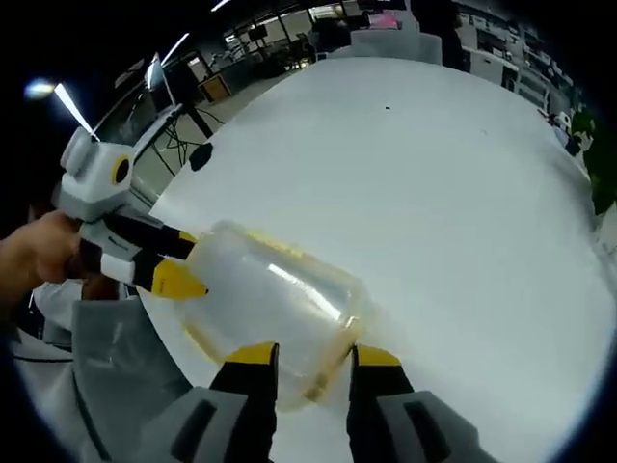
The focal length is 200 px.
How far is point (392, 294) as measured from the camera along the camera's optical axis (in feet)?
0.605

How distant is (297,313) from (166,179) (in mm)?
2602

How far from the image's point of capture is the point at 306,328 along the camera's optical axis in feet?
0.564

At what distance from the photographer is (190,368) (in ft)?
0.680

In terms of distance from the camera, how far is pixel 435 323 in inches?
6.20

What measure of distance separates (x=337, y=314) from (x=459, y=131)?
37.5 cm

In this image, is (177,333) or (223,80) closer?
(177,333)

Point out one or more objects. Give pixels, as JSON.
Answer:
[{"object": "container", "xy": [275, 295]}, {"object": "black stand", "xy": [183, 111]}]

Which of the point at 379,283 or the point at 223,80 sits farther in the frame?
the point at 223,80

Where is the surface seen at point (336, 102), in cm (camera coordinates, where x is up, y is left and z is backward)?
(33.6, -6.4, -38.9)

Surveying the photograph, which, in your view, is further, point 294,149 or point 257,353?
point 294,149

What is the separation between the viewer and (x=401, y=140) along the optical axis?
274 mm

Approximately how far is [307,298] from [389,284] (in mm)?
84

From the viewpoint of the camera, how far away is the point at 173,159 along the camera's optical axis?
205.1 cm

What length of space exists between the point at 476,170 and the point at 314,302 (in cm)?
29.5

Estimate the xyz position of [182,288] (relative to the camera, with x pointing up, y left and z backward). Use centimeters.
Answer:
(-3.4, 10.1, -13.7)

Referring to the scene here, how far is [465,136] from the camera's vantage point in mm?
243

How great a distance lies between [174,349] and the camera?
22.7cm
